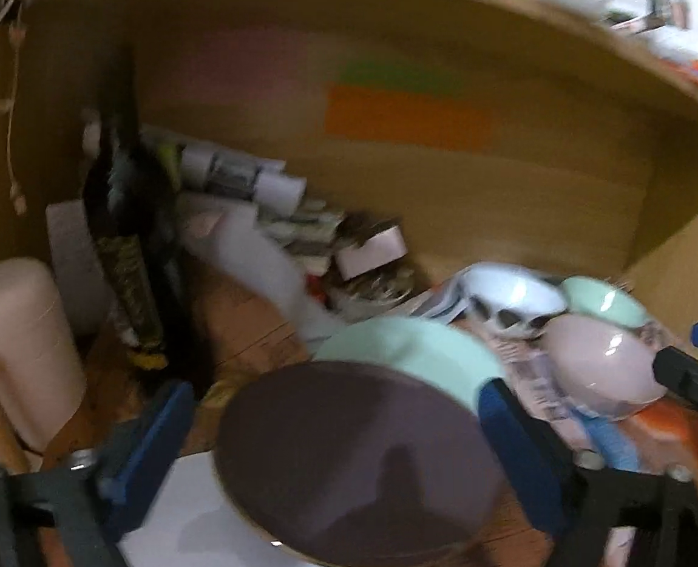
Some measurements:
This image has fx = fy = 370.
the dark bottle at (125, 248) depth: 21 cm
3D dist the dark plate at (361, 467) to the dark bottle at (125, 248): 22 cm
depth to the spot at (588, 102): 39 cm
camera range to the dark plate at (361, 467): 23 cm
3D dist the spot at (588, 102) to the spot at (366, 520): 55 cm
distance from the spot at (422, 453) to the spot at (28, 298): 29 cm
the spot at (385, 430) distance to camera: 27 cm
